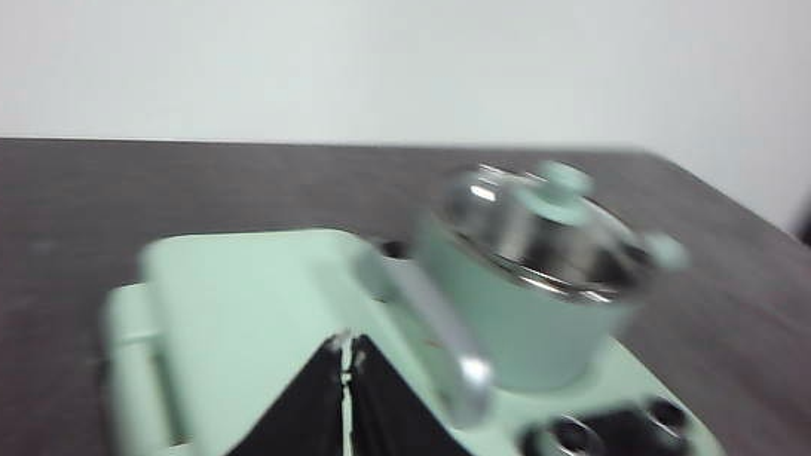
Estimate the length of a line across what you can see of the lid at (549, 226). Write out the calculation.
Physical span ~ 14.5 cm
Endpoints: (471, 168), (634, 290)
Span in pixels = sqrt((634 - 471)**2 + (290 - 168)**2) = 204 px
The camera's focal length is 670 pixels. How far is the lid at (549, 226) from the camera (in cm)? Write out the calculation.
Depth = focal length * physical span / span in pixels = 670 * 14.5 / 204 = 47.6 cm
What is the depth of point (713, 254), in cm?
84.0
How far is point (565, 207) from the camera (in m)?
0.453
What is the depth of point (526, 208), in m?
0.467
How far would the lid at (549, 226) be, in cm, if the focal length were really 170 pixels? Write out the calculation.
Depth = focal length * physical span / span in pixels = 170 * 14.5 / 204 = 12.1 cm
